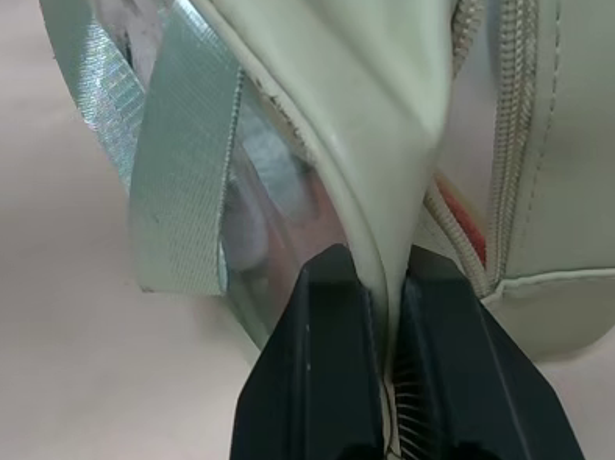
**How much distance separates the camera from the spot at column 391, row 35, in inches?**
~3.6 inches

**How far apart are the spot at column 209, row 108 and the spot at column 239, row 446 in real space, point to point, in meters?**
~0.053 meters

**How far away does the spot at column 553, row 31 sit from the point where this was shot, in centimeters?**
~9.1 centimeters

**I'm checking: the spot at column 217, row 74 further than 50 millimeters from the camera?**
yes

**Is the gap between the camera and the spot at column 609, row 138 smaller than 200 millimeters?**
yes

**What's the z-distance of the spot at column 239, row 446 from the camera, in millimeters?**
~64 millimeters

